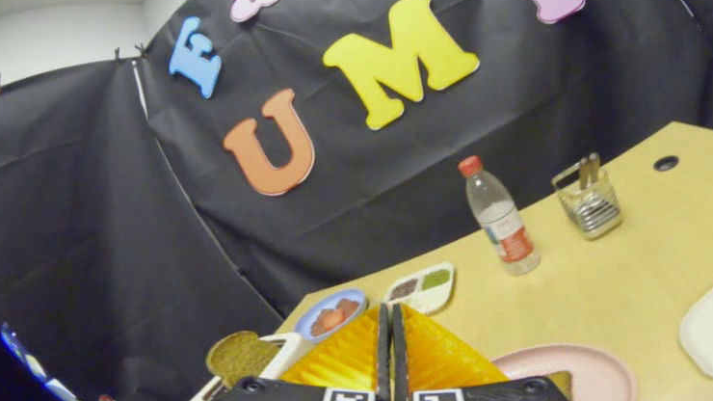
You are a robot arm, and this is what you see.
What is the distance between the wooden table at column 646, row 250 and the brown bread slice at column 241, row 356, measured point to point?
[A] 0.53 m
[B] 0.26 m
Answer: [A] 0.53 m
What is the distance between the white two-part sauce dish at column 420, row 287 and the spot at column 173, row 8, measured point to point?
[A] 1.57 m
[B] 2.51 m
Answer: [A] 1.57 m
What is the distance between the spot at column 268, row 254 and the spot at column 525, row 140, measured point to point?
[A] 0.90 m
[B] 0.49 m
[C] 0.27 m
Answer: [A] 0.90 m
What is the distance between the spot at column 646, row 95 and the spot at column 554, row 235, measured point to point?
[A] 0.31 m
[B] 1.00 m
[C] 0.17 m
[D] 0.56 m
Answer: [D] 0.56 m
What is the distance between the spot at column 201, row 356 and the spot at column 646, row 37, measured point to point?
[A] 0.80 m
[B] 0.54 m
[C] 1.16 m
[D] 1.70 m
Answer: [D] 1.70 m
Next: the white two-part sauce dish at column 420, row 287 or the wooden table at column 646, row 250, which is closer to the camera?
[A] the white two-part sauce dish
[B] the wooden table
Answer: [B] the wooden table
